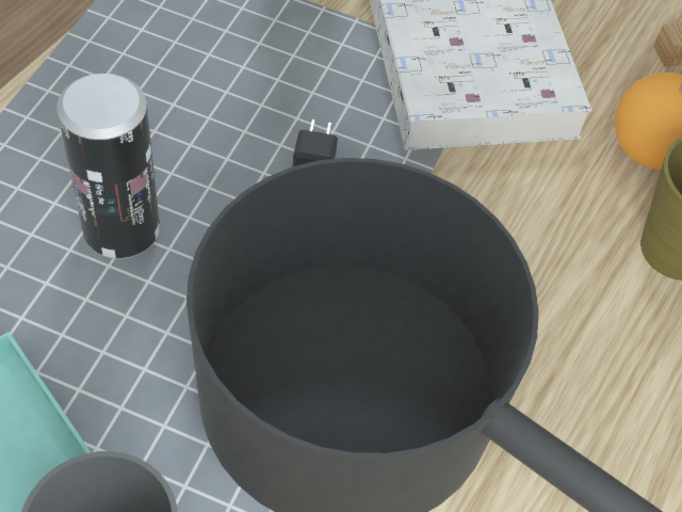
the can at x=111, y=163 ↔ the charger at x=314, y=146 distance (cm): 17.9
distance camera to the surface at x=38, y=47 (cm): 173.6
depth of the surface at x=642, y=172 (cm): 82.0
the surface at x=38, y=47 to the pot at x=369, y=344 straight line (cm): 121.4
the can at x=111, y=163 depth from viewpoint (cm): 64.9
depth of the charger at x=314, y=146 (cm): 77.8
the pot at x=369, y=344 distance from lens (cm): 70.9
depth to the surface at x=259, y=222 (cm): 66.5
